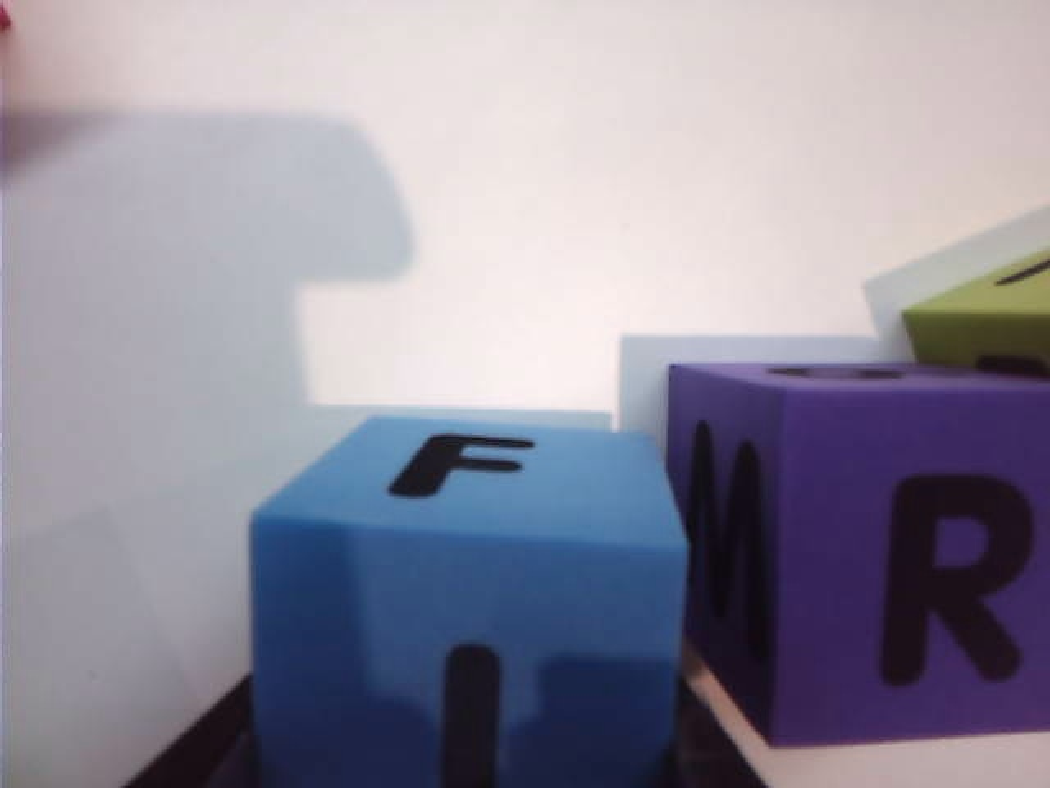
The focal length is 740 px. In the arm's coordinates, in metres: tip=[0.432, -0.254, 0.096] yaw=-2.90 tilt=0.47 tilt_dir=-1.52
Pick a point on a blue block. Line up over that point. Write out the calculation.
Blue block: pixel (468, 586)
Going straight down, the gripper lands at: (466, 694)
Gap right in the image ~ 0.000 m
Gap up in the image ~ 0.017 m
Image right, in the arm's axes = (cos(yaw), sin(yaw)) = (cos(-2.90), sin(-2.90)) = (-0.971, -0.239)
Image up, in the arm's axes = (-sin(yaw), cos(yaw)) = (0.239, -0.971)
Move = gap right * image right + gap up * image up = 0.000 * (-0.971, -0.239) + 0.017 * (0.239, -0.971) = (0.004, -0.017) m
Goal = tip + move = (0.432, -0.254) + (0.004, -0.017) = (0.436, -0.271) m
Distance to move = sqrt(0.004**2 + (-0.017)**2) = 0.017 m
Lined up already (within 0.02 m)? 0.017 < 0.02, so yes
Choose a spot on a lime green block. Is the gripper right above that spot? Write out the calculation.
Lime green block: pixel (990, 324)
Going straight down, the gripper lands at: (466, 694)
Gap right in the image ~ 0.087 m
Gap up in the image ~ 0.051 m
Image right, in the arm's axes = (cos(yaw), sin(yaw)) = (cos(-2.90), sin(-2.90)) = (-0.971, -0.239)
Image up, in the arm's axes = (-sin(yaw), cos(yaw)) = (0.239, -0.971)
Move = gap right * image right + gap up * image up = 0.087 * (-0.971, -0.239) + 0.051 * (0.239, -0.971) = (-0.072, -0.070) m
Goal = tip + move = (0.432, -0.254) + (-0.072, -0.070) = (0.360, -0.324) m
Distance to move = sqrt((-0.072)**2 + (-0.070)**2) = 0.100 m
Lined up (within 0.02 m)? 0.100 >= 0.02, so no
